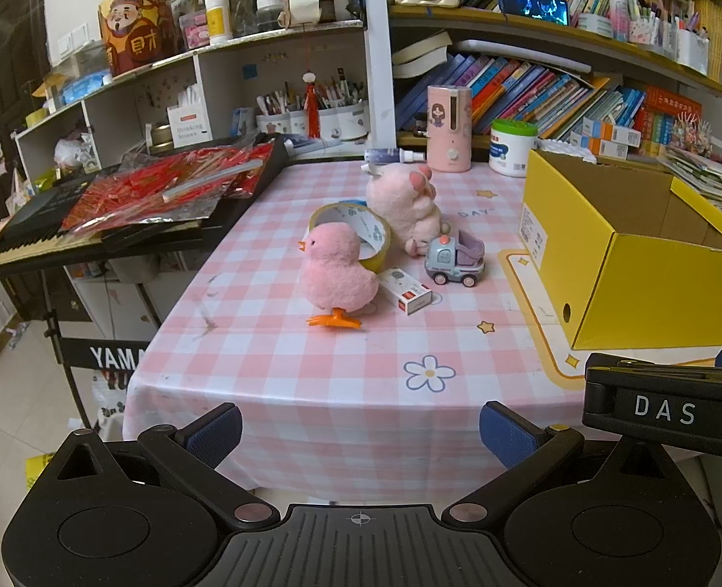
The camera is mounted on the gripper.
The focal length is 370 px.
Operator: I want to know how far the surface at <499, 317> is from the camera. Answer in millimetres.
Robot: approximately 331 mm
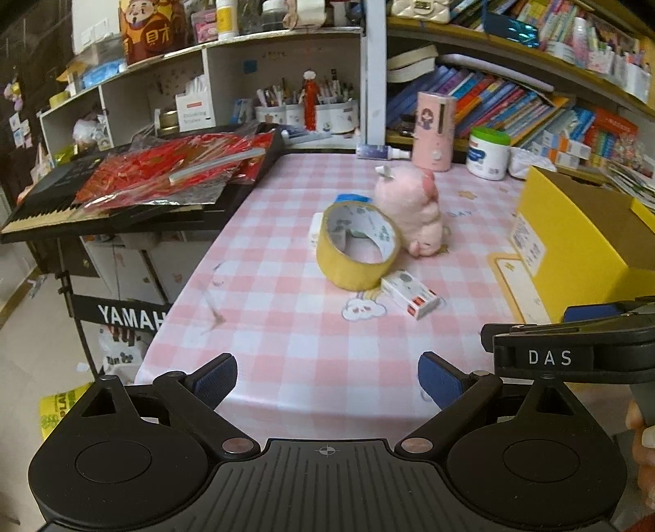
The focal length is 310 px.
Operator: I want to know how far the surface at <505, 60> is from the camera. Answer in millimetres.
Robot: approximately 542 mm
